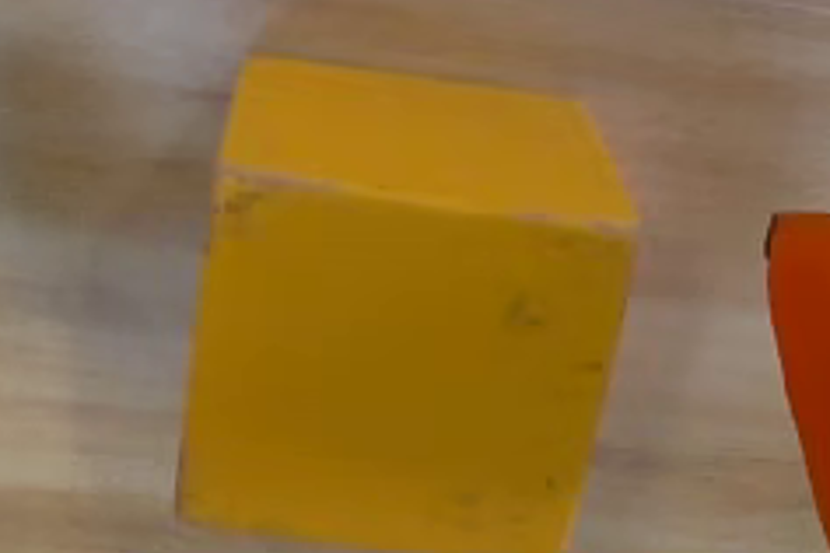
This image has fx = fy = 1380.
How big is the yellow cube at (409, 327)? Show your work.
True span ≈ 5.2 cm
Endpoints: (380, 547), (443, 83)
Apparent span = √((443 - 380)² + (547 - 83)²) = 468 px
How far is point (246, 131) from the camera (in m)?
0.14
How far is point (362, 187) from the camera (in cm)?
12.7
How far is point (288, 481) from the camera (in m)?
0.14
